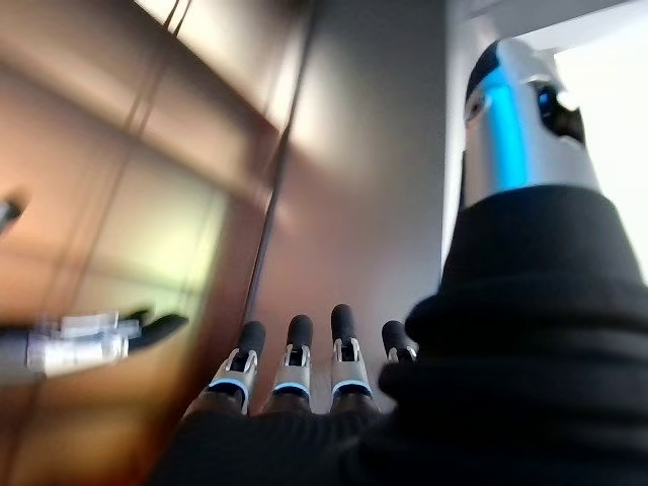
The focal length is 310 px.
In this photo, does the point at (363, 328) lie less than 72 cm from the point the shot was taken from? Yes or no?
No

How far off is the point at (270, 369) from whoever took this picture? No need to be exact.
111 cm

Straight-line distance, the point at (363, 328) to the point at (270, 369)? No need to be exact.
38 cm

Could you tell me how far apart the point at (146, 467) and the point at (320, 351) really are? No need to be exact.
63 cm

If I'm looking through this camera, how far away is the point at (228, 332)? No need to be exact.
120 cm

At what distance from the camera does the point at (146, 467) appear? No need to be exact.
96 cm

